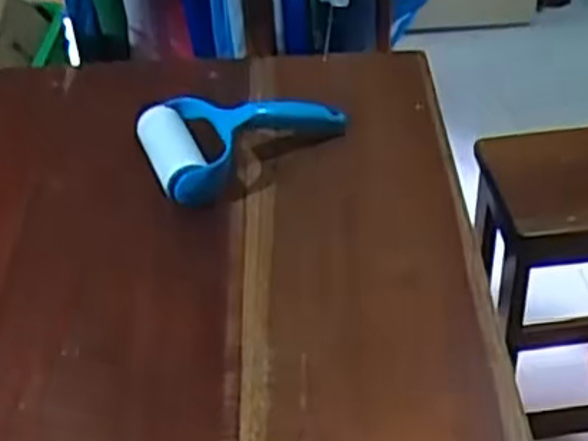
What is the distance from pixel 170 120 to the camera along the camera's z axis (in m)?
0.828

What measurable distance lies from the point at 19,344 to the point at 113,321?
0.070 m

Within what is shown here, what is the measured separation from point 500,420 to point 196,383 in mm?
215

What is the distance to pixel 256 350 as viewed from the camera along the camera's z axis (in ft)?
2.118

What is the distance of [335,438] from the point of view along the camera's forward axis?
0.582 metres

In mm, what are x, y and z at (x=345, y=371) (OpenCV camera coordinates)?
(36, 107, 619)

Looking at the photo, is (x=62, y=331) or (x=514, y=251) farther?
(x=514, y=251)

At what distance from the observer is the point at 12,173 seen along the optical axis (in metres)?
0.844

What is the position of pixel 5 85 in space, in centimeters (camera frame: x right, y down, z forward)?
(-30.1, -14.0, 94.0)

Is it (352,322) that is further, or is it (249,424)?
(352,322)

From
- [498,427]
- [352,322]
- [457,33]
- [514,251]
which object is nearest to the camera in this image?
[498,427]

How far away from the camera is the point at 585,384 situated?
5.478 ft

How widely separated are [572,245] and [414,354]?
0.637 m

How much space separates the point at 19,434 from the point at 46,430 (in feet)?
0.059

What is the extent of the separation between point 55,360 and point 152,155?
0.784ft

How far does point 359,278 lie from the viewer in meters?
0.706

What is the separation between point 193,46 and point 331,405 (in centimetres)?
107.4

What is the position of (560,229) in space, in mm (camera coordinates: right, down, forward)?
(358, 13, 1179)

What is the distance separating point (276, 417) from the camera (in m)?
0.592

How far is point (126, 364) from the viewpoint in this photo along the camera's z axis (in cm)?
64.2

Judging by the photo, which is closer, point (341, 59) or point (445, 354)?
point (445, 354)

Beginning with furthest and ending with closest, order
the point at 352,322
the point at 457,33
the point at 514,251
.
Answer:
the point at 457,33 > the point at 514,251 > the point at 352,322

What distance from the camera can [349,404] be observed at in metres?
0.600
